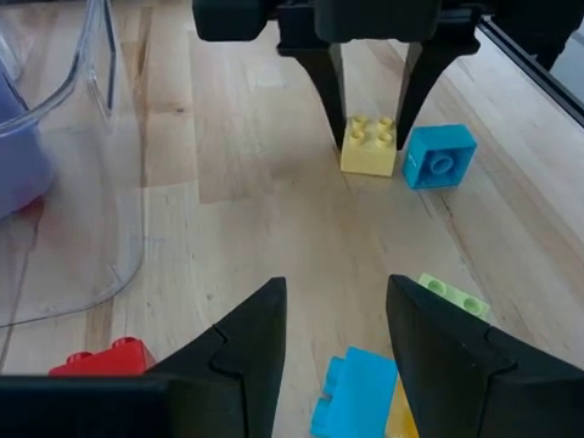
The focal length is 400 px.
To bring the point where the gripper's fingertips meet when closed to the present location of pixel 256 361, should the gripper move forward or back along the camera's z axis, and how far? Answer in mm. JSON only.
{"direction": "back", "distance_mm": 41}

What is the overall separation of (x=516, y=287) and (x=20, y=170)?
0.858 feet

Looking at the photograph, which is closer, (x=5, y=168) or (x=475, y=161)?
(x=5, y=168)

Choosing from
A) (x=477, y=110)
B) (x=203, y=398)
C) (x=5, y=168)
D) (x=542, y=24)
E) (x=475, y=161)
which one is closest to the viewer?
(x=203, y=398)

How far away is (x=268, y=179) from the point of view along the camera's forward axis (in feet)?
0.794

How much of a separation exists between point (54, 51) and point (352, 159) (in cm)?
27.7

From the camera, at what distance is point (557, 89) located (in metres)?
0.307

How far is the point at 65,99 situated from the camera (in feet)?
0.386

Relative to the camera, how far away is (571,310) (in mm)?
186

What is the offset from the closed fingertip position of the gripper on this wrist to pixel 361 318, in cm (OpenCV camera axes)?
(2.0, 2.7, 7.5)

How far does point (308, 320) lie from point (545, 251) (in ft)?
0.445

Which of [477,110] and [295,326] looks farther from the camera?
[477,110]

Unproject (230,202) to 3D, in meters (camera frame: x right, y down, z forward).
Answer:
(-0.035, -0.010, 0.230)

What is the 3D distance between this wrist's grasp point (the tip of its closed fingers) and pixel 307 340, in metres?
0.077

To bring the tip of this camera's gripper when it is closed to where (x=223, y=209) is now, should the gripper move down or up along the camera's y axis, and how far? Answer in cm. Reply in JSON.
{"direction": "up", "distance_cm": 2.5}

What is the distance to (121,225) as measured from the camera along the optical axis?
0.219m

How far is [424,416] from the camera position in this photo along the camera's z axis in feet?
0.263

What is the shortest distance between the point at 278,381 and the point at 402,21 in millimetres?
129

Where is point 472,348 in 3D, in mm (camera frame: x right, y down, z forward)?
(30, 21, 64)

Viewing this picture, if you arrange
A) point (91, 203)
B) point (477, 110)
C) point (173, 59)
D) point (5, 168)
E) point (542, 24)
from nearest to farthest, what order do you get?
point (542, 24) → point (5, 168) → point (91, 203) → point (477, 110) → point (173, 59)

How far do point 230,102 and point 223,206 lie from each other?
0.333 ft

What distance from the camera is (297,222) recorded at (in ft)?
0.725

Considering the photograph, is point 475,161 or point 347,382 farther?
point 475,161

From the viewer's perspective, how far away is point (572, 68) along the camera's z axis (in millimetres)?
1974

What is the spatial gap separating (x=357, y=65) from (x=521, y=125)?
0.447ft

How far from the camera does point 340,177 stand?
0.244 m

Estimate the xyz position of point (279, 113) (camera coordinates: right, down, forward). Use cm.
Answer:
(-0.9, -7.6, 28.4)
